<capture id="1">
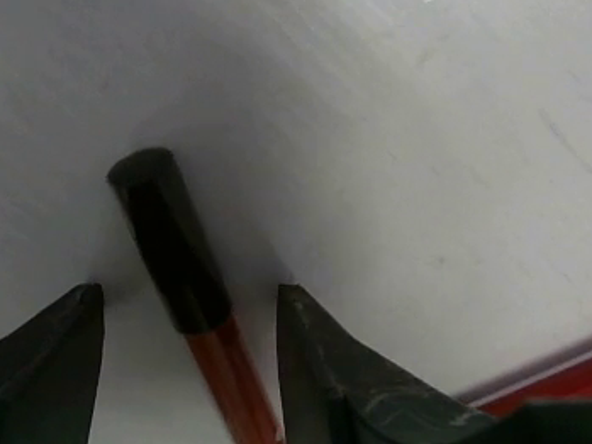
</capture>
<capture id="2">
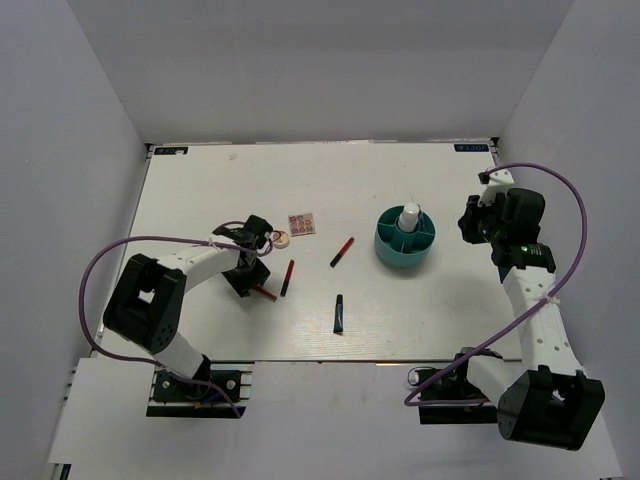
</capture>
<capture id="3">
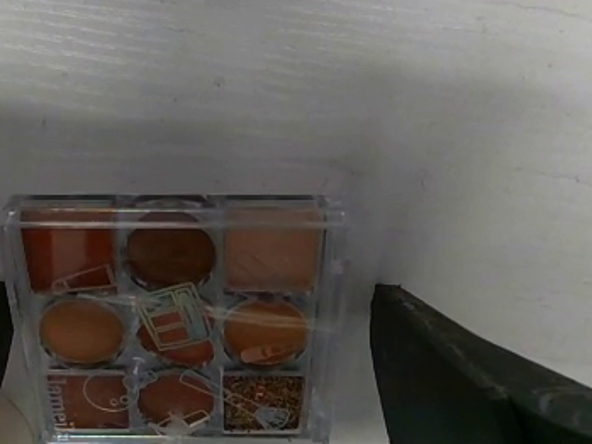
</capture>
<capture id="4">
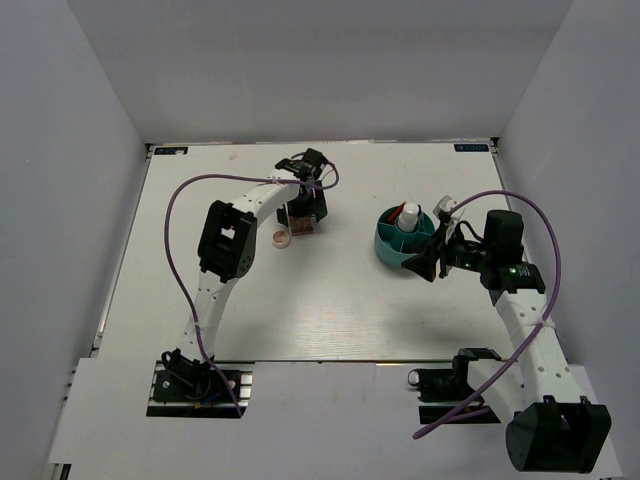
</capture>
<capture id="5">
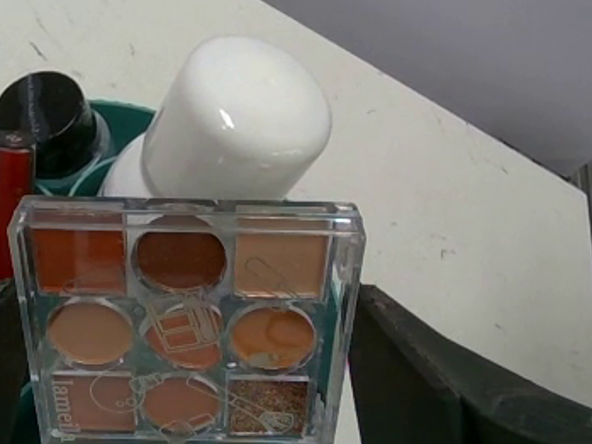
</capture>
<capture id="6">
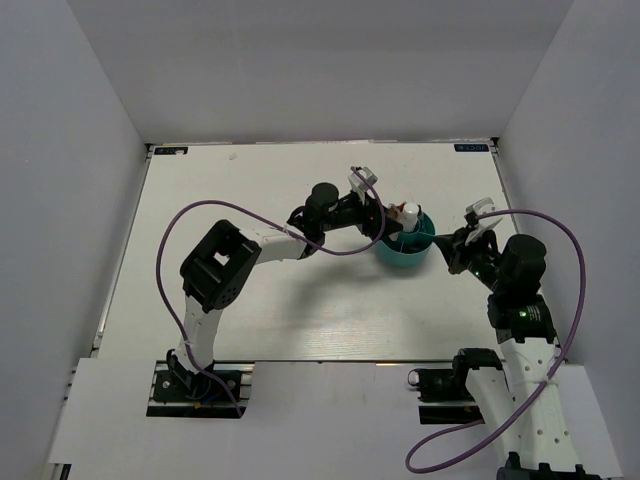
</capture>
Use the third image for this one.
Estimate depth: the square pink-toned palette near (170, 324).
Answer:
Around 14.5 cm.
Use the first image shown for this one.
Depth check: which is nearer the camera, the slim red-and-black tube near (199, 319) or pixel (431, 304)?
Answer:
The slim red-and-black tube near (199, 319).
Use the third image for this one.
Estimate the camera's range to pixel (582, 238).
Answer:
Around 15.1 cm.
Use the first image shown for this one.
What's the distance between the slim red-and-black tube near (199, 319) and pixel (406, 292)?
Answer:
Around 4.9 cm.
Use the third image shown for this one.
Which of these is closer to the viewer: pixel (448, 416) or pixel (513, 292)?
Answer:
Pixel (448, 416).
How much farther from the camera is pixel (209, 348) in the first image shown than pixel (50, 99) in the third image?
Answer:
2.1 cm.
